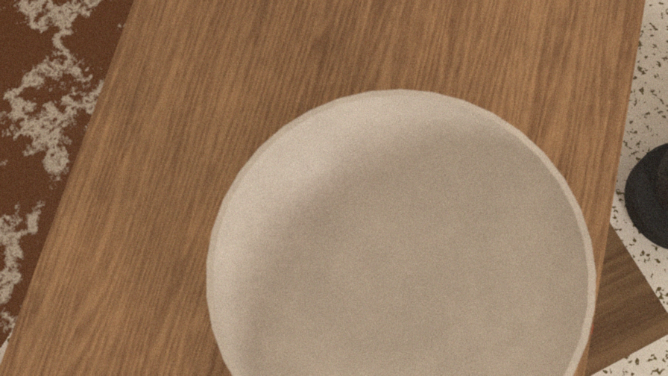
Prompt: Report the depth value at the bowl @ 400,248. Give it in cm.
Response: ~37.0 centimetres

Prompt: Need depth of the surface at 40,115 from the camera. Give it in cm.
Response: ~204.5 centimetres

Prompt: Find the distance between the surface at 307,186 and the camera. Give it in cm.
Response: ~36.7 centimetres

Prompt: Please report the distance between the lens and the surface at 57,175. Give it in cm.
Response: ~199.2 centimetres

